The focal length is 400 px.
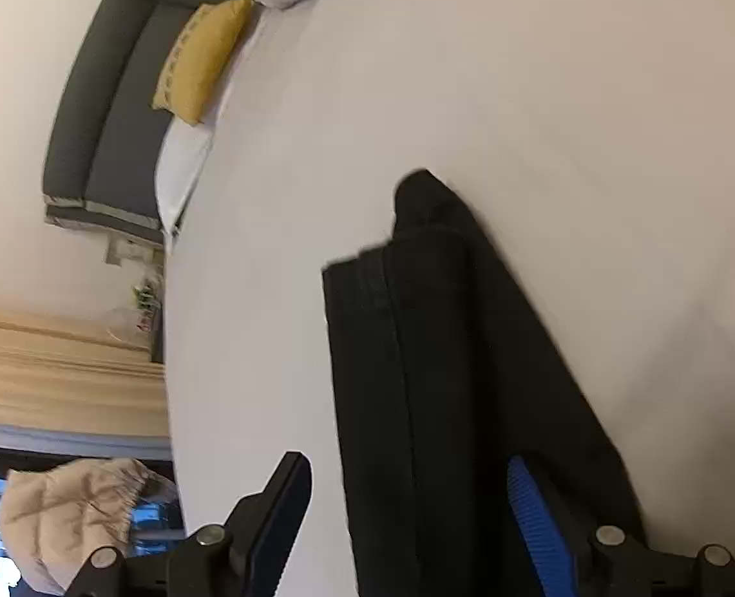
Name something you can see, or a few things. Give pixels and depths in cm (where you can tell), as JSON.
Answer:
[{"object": "yellow pillow", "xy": [202, 58], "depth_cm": 86.0}, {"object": "grey headboard", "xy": [103, 121], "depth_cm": 123.6}, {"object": "beige cloth", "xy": [70, 519]}, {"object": "bed", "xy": [598, 100], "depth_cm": 11.7}]

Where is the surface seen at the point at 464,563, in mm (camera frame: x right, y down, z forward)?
(30, 86, 106)

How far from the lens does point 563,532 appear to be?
0.065 m

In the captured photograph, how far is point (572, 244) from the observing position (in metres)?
0.119

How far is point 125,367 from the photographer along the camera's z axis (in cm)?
159.3

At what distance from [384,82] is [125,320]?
2.088 m

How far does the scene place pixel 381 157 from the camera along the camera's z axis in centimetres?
22.9

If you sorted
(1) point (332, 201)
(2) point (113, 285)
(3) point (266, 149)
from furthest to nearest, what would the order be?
1. (2) point (113, 285)
2. (3) point (266, 149)
3. (1) point (332, 201)

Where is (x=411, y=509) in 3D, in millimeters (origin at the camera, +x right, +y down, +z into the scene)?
(15, 75, 128)

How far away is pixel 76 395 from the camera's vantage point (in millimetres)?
1345

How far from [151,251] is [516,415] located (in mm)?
1991

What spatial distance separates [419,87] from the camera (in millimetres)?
215

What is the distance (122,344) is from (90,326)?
0.810 feet

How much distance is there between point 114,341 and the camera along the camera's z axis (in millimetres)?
1741

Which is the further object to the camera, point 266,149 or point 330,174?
point 266,149

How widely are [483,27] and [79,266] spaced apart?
208.4 cm

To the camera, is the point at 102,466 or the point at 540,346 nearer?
the point at 540,346

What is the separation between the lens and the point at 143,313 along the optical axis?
1804 millimetres
